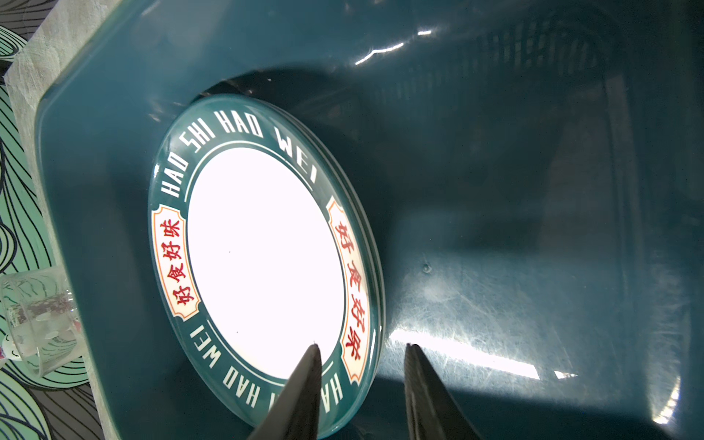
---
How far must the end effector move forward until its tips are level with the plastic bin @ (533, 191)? approx. 0.035 m
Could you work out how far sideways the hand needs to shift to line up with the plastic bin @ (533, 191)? right: 0.074 m
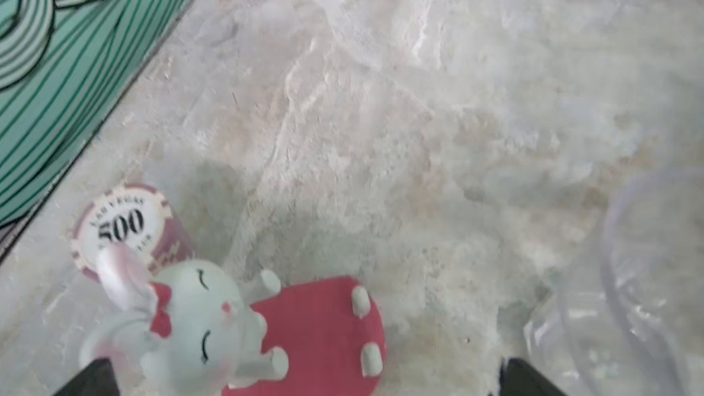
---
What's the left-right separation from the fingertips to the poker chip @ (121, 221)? left: 0.074 m
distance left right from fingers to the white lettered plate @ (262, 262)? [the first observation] left: 0.063 m
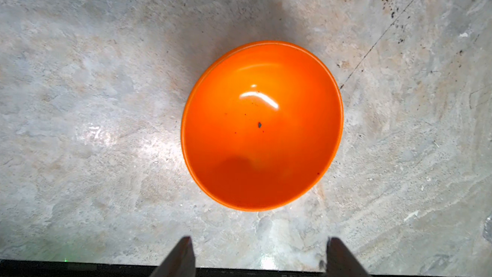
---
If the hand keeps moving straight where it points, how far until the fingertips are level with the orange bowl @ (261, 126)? approx. 0.127 m
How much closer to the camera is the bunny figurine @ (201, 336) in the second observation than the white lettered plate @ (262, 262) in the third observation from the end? 0.035 m
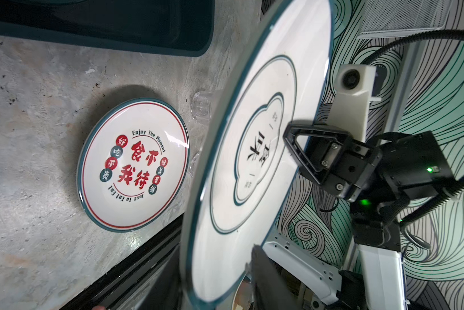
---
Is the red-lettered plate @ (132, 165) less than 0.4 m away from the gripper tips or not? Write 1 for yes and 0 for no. 1
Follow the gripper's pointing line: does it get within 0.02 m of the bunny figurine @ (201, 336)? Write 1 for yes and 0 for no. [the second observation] 0
